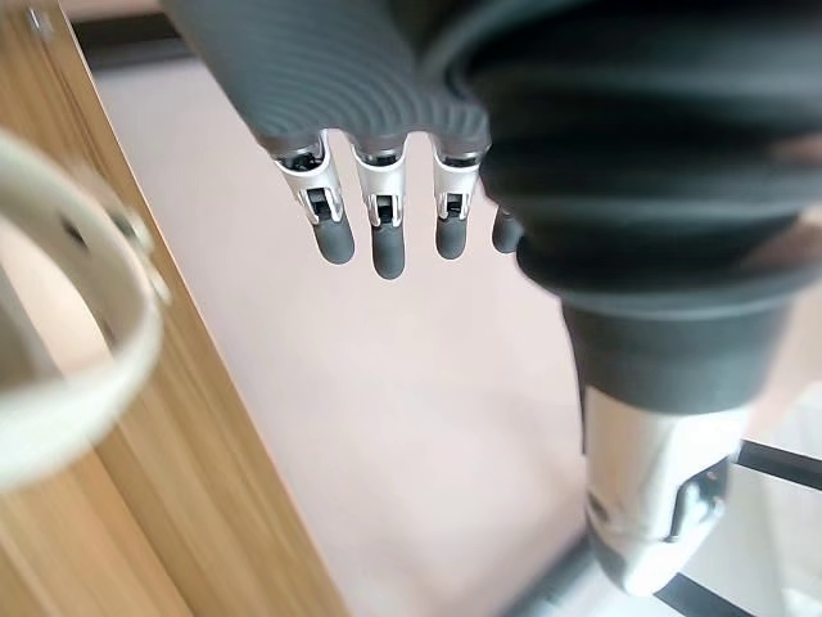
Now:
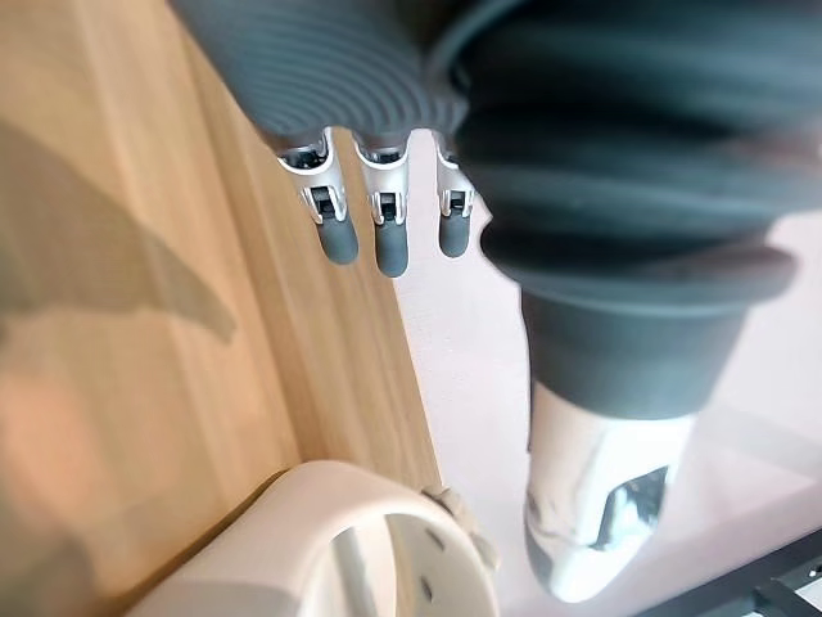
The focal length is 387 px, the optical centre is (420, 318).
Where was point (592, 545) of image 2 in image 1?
on the gripper
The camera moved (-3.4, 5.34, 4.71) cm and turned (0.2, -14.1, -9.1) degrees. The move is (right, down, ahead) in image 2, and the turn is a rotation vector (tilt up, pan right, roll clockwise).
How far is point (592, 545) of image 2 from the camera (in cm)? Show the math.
Match in image 1: it moves with the camera, so can't triangulate
Estimated depth ≈ 8.1 cm
